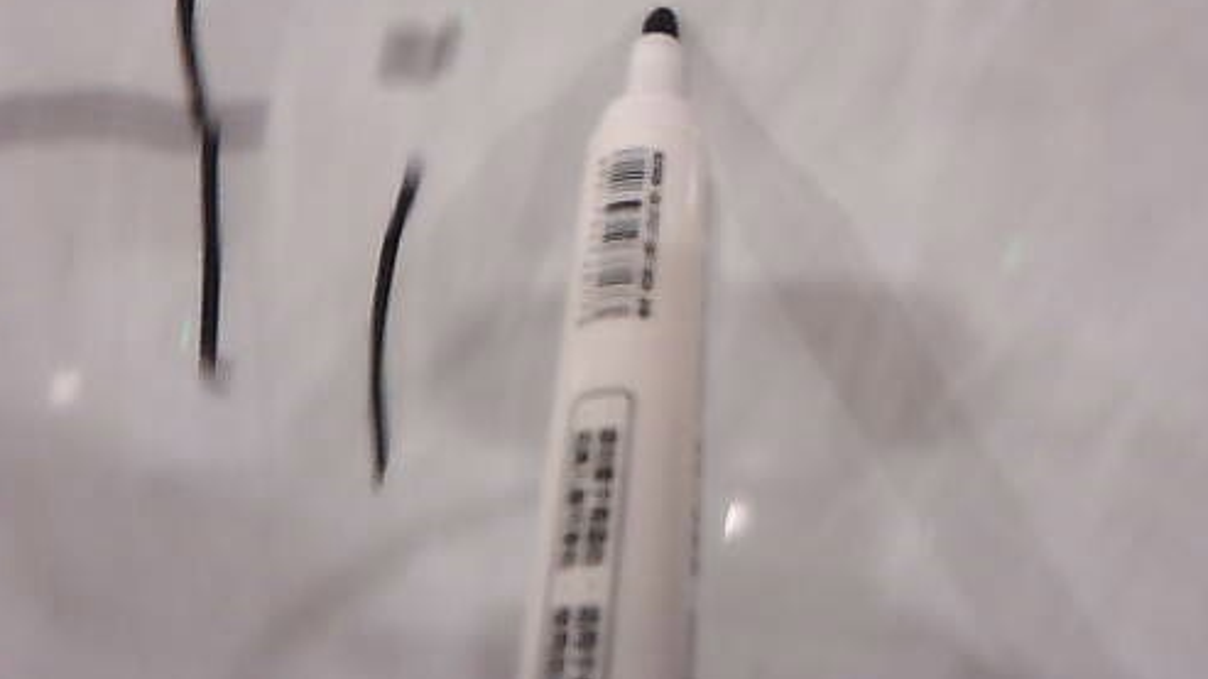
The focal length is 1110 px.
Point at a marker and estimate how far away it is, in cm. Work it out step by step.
Position in the image: (608, 466)
Edges: (546, 455), (702, 468)
Size in pixels = √((702 − 546)² + (468 − 455)²) = 157 px
True size ≈ 1.5 cm
Depth = focal length × true size / size in pixels = 1110 × 1.5 / 157 = 10.6 cm
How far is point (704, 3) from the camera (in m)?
0.147
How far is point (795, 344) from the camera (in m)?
0.164
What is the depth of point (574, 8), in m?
0.151
